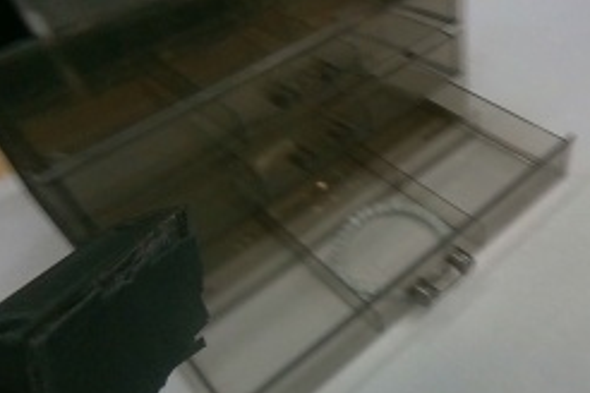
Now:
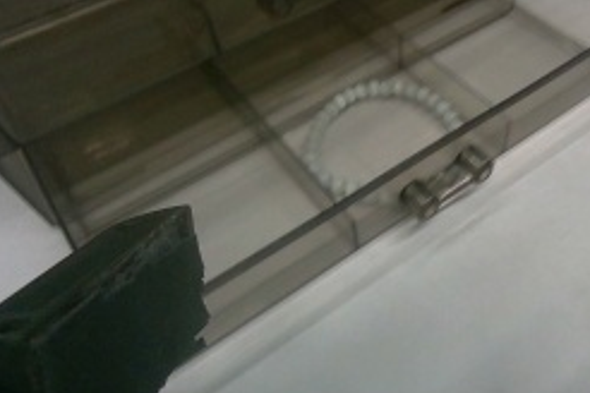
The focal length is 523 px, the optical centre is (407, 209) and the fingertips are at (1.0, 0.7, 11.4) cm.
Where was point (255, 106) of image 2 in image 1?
[290, 231]
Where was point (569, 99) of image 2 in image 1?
[527, 201]
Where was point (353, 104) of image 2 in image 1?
[365, 222]
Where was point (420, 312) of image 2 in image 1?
[433, 376]
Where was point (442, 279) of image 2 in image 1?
[446, 349]
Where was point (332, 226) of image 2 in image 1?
[363, 318]
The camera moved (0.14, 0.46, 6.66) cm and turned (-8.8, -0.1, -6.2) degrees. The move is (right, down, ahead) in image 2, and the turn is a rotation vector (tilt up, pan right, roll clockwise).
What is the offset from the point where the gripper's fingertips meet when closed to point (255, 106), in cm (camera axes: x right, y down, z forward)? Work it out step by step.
In image 1: (290, 231)
Lens distortion: small
Corrected for the turn = (290, 231) rotated by (8.8, 0.1, 6.2) degrees = (293, 138)
Shift in x = 293 - 255 = 38 px
Pixels from centre = 293 - 407 = -114 px
Depth = (focal length * move right - pixels from centre * move ahead) / shift = (523 * 0.14 - (-114) * 6.66) / 38 = (73.22 - (-759.24)) / 38 = 832.46 / 38 = 21.9 cm
Right of the camera = (x - centre x) * depth / focal length = (255 - 407) * 21.9 / 523 = -6.4 cm
Down from the camera = (y - centre y) * depth / focal length = (106 - 209) * 21.9 / 523 = -4.3 cm
Offset = (right, down, depth) - fingertips = (-6.4, -4.3, 21.9) - (1.0, 0.7, 11.4) = (-7.4, -5.0, 10.5) cm
Between the fingers? no
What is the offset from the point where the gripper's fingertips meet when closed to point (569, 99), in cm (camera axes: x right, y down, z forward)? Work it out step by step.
In image 1: (527, 201)
Lens distortion: small
Corrected for the turn = (527, 201) rotated by (8.8, 0.1, 6.2) degrees = (534, 133)
Shift in x = 534 - 569 = -35 px
Pixels from centre = 534 - 407 = 127 px
Depth = (focal length * move right - pixels from centre * move ahead) / shift = (523 * 0.14 - 127 * 6.66) / (-35) = (73.22 - 845.82) / (-35) = -772.6 / (-35) = 22.1 cm
Right of the camera = (x - centre x) * depth / focal length = (569 - 407) * 22.1 / 523 = 6.8 cm
Down from the camera = (y - centre y) * depth / focal length = (99 - 209) * 22.1 / 523 = -4.6 cm
Offset = (right, down, depth) - fingertips = (6.8, -4.6, 22.1) - (1.0, 0.7, 11.4) = (5.8, -5.3, 10.7) cm
Between the fingers? no
